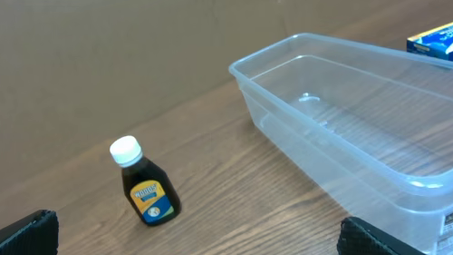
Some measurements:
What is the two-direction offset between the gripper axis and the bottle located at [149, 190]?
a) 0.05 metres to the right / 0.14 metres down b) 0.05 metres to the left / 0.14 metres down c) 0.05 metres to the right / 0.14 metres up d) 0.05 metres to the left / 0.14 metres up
b
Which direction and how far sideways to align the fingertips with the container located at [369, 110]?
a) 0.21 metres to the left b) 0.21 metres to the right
b
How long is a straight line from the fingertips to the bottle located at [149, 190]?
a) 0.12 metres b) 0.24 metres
b
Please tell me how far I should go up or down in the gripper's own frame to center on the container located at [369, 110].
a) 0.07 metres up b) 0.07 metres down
b
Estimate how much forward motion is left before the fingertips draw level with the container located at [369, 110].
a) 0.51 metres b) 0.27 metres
b
